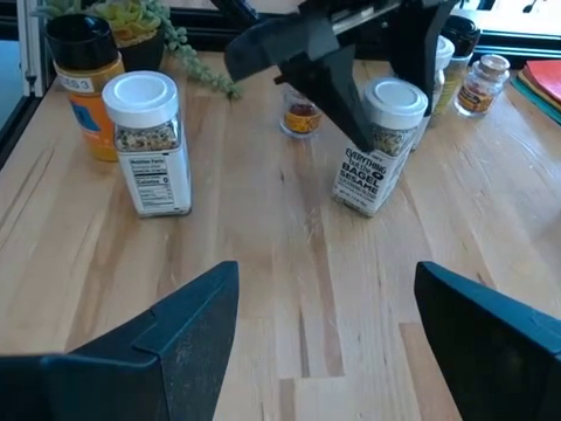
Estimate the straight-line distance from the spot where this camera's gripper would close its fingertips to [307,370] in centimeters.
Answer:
15.8

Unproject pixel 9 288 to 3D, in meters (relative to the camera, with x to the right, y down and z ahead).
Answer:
(-0.186, 0.053, 0.264)

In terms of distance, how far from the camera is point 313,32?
0.195 meters

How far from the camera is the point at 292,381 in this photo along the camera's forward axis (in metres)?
0.237

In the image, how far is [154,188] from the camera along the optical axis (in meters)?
0.280

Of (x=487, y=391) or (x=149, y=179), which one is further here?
(x=149, y=179)

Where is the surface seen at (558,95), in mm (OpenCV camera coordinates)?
(338, -140, 447)

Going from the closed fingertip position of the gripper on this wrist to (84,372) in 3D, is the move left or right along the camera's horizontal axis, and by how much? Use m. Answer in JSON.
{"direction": "left", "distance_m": 0.036}

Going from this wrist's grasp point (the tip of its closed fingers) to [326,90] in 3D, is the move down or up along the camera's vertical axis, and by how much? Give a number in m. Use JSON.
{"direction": "up", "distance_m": 0.094}

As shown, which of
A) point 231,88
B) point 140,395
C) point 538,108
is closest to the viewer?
point 140,395

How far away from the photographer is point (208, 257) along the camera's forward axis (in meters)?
0.290

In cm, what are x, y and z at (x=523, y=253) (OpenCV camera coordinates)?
(20.6, 3.6, 31.3)

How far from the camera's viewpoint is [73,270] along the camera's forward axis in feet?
0.904

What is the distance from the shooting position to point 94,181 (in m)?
0.331

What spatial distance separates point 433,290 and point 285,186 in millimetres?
256

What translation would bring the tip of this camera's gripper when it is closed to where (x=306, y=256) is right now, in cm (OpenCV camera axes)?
(0.7, 1.7, 18.8)

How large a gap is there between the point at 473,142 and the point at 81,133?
403mm

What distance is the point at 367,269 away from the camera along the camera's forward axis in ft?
0.960

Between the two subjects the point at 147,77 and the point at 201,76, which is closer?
the point at 147,77

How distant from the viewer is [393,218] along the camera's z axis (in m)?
0.328

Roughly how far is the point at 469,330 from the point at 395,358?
0.630 ft

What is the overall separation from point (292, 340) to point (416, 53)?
21.5 centimetres

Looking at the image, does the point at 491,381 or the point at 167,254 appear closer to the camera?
the point at 491,381

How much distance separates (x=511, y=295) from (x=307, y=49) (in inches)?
9.47

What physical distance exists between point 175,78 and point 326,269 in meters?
0.289

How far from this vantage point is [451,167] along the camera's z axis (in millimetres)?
375

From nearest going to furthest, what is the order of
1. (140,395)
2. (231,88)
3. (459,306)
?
(140,395) < (459,306) < (231,88)
